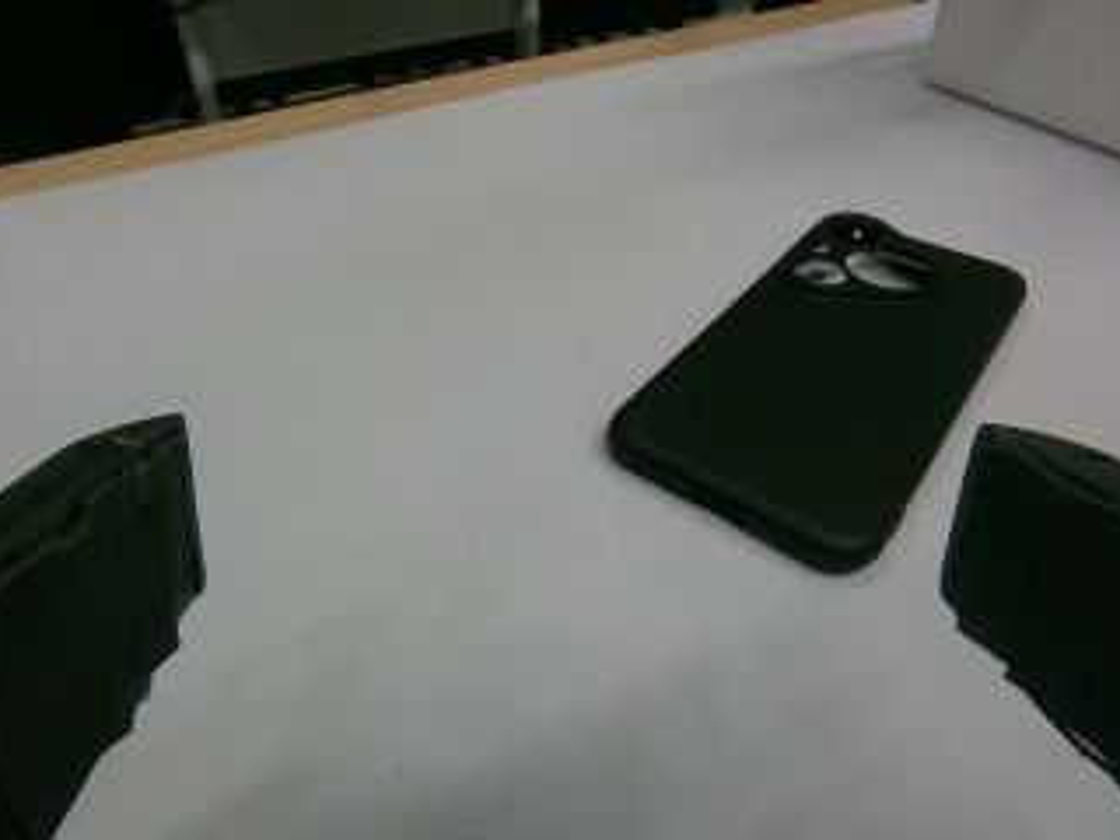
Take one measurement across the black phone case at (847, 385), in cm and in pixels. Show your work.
Actual size ≈ 7.4 cm
Opposite edges: (722, 315), (942, 438)
Size in pixels = √((942 − 722)² + (438 − 315)²) = 252 px
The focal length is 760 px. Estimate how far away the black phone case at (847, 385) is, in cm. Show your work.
Depth = focal length × actual size ÷ size in pixels = 760 × 7.4 ÷ 252 = 22.3 cm
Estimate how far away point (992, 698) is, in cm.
16.1
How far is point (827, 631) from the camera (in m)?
0.173
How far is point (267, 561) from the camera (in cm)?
18.9
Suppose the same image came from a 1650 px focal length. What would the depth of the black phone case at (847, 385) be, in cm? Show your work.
Depth = focal length × actual size ÷ size in pixels = 1650 × 7.4 ÷ 252 = 48.5 cm
